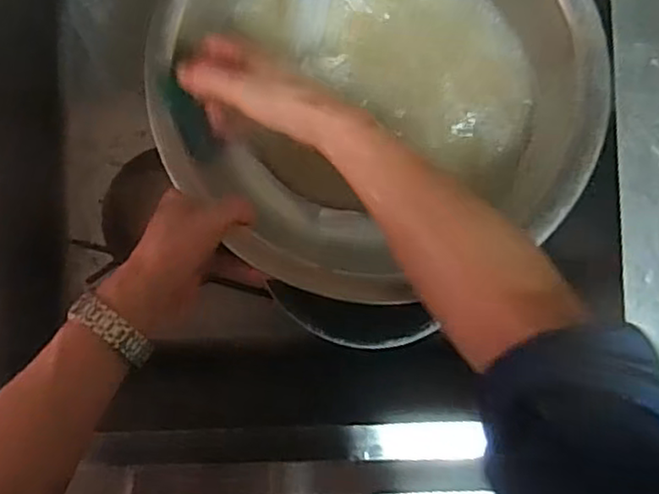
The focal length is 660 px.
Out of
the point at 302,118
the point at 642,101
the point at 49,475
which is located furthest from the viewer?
the point at 642,101

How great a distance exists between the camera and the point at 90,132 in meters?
0.686

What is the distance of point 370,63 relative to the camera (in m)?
0.558

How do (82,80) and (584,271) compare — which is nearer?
(584,271)

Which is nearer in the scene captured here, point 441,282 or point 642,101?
point 441,282

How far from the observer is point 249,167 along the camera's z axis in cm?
53.6

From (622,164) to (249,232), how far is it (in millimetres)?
286

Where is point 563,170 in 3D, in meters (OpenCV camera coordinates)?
(0.171, -0.059, 0.505)

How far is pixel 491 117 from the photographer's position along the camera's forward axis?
0.561 m

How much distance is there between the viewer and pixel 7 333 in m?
0.566

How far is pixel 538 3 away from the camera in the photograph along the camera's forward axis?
506mm

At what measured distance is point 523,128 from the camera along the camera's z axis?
21.71 inches

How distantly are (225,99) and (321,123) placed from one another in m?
0.071

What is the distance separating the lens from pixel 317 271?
1.550 feet

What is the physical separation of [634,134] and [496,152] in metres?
0.100

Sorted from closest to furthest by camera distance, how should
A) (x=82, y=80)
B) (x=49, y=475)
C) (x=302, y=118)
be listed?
(x=49, y=475) → (x=302, y=118) → (x=82, y=80)

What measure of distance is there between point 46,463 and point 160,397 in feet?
0.675

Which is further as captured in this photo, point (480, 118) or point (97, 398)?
point (480, 118)

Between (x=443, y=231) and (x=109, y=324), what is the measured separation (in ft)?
0.675

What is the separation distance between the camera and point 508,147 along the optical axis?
0.552 metres

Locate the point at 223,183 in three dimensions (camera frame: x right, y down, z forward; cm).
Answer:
(-8.3, -5.0, 50.0)

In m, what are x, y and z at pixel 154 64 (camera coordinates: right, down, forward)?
(-0.130, -0.135, 0.463)

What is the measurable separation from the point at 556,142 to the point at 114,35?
1.491 feet
